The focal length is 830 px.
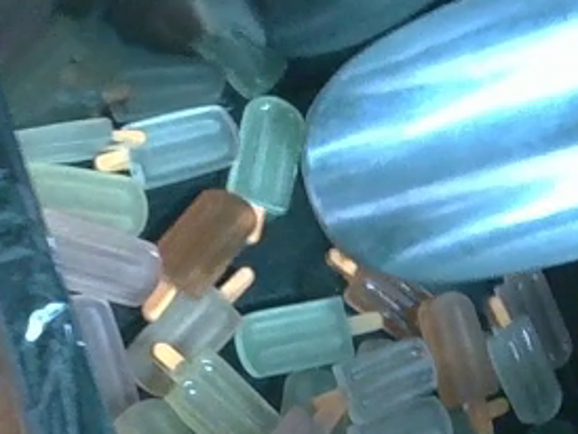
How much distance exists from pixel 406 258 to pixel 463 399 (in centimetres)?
4.0

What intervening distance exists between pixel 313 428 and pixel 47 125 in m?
0.088

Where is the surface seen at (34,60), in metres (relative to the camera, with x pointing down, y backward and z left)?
(-0.025, -0.135, 0.041)

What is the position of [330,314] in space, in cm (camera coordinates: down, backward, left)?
(2.3, -19.5, -1.0)

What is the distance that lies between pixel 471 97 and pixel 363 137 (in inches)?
0.98

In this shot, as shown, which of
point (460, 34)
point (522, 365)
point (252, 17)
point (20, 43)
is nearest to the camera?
point (20, 43)

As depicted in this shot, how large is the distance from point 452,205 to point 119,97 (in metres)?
0.077

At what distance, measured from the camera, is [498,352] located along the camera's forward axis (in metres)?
0.210

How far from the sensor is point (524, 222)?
0.184 meters

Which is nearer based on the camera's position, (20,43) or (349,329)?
(20,43)

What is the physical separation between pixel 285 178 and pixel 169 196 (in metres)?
0.029

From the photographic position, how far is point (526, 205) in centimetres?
18.5

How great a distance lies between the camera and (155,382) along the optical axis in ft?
0.562

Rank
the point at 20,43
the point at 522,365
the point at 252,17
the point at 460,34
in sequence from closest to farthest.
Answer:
the point at 20,43, the point at 252,17, the point at 460,34, the point at 522,365

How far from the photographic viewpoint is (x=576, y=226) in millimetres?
181

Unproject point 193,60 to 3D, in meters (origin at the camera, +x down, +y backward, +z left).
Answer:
(-0.030, -0.162, 0.019)

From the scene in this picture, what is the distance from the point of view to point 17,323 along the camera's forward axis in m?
0.095

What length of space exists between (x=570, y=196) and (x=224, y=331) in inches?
3.15

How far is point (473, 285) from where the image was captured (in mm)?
214

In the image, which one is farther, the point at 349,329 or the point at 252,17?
the point at 349,329

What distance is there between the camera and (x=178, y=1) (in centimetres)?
13.3

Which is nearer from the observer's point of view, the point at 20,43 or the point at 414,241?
the point at 20,43

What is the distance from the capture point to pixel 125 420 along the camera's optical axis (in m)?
0.164
